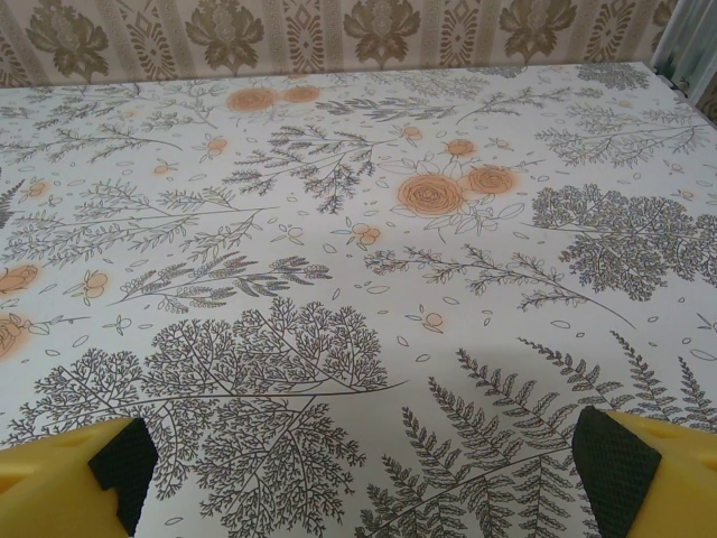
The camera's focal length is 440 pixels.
point (530, 257) depth (inches) ... 9.2
point (424, 328) depth (inches) ... 8.1
point (323, 206) z distance from camera (inches) ... 10.4
depth of point (374, 407) (inches) ... 7.1
3D distance between point (287, 117) and point (424, 328) (inches) ... 8.3
